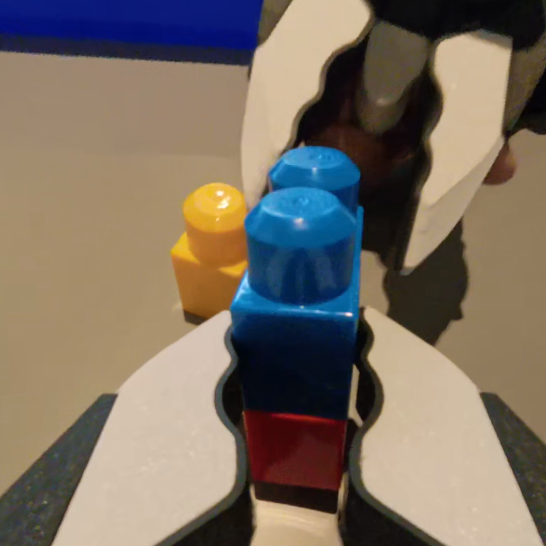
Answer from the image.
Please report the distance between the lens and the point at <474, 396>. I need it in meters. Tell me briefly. From the viewpoint of this photo, the point at <474, 396> is 0.088 meters away.
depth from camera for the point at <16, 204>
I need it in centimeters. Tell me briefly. The distance between the lens and the point at <16, 204> is 25.4 centimeters.
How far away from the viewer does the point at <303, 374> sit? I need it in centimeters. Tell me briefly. Along the camera's viewing axis, the point at <303, 374> is 11.1 centimeters out.
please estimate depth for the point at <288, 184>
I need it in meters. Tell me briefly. From the lens, the point at <288, 184> is about 0.124 meters away.
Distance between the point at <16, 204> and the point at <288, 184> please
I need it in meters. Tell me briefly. Going straight from the point at <16, 204> to the point at <288, 184> covers 0.192 meters.
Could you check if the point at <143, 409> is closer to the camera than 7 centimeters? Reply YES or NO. NO
